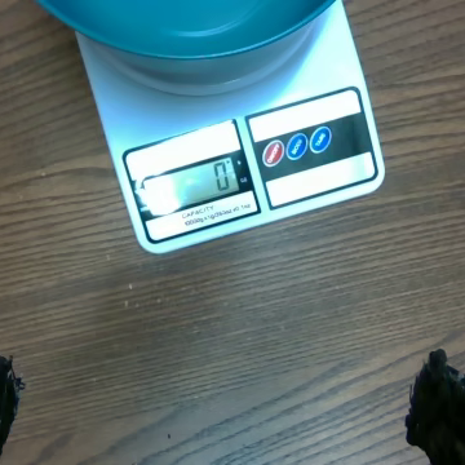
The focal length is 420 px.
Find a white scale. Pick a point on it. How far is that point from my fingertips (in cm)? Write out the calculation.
Where the fingertips would meet: pixel (216, 382), depth ≈ 9.5 cm
White scale: pixel (235, 159), depth ≈ 24.2 cm
Forward = object depth − fingertip depth = 24.2 − 9.5 = 14.7 cm
Right of the fingertips ≈ 0.9 cm
Down from the fingertips ≈ -7.7 cm
Straight-line distance = √(forward² + right² + down²) = √(14.7² + 0.9² + (-7.7)²) = 16.6 cm
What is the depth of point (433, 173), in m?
0.265
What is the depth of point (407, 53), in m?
0.264
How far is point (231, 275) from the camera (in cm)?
26.2
